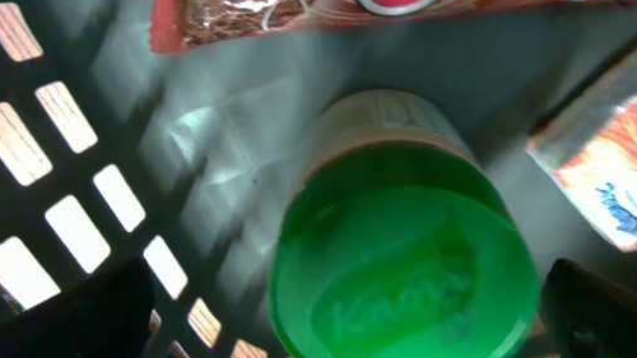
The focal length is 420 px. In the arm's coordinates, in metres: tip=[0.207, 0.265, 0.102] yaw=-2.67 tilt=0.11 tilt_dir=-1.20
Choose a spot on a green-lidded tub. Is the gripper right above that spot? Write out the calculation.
Green-lidded tub: at (403, 286)
Where the gripper would land: (341, 273)
Error right in the picture ≈ 0.014 m
Error up in the picture ≈ -0.003 m
Picture right, in the arm's axes = (cos(yaw), sin(yaw)) = (cos(-2.67), sin(-2.67)) = (-0.891, -0.454)
Picture up, in the arm's axes = (-sin(yaw), cos(yaw)) = (0.454, -0.891)
Move = error right × picture right + error up × picture up = 0.014 × (-0.891, -0.454) + (-0.003) × (0.454, -0.891) = (-0.014, -0.004) m
New position = tip + move = (0.207, 0.265) + (-0.014, -0.004) = (0.193, 0.261) m
Length of the move = √((-0.014)² + (-0.004)²) = 0.015 m
Lined up (within 0.02 m)? 0.015 < 0.02, so yes
